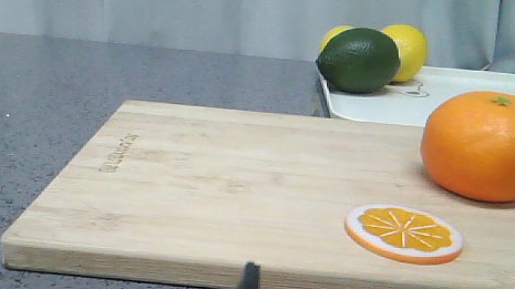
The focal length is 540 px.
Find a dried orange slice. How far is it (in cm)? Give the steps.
Pixel: (400, 233)
Opposite edges: (346, 223), (462, 244)
Size in pixels = sqrt((462 - 346)**2 + (244 - 223)**2) = 118 px
True size ~ 5.7 cm
Distance from the camera = focal length * true size / size in pixels = 540 * 5.7 / 118 = 26.1 cm
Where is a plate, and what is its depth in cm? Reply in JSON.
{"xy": [405, 104], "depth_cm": 57.1}
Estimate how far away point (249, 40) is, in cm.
74.7
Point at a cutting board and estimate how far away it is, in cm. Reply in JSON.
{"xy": [178, 194], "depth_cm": 30.5}
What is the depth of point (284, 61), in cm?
74.0
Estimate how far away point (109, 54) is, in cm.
69.1
